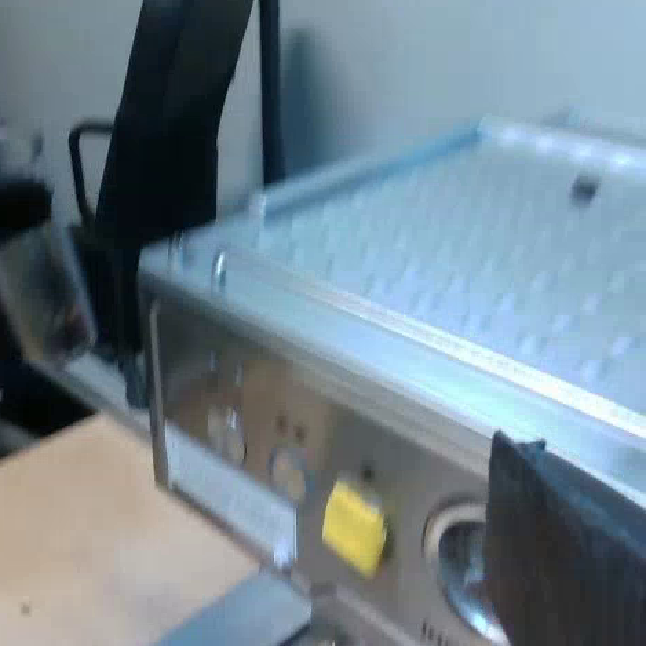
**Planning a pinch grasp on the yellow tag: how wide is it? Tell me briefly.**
roughly 0.021 m

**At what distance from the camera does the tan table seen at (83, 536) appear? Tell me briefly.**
About 0.642 m.

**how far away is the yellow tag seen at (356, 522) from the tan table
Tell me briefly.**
It's about 0.438 m.

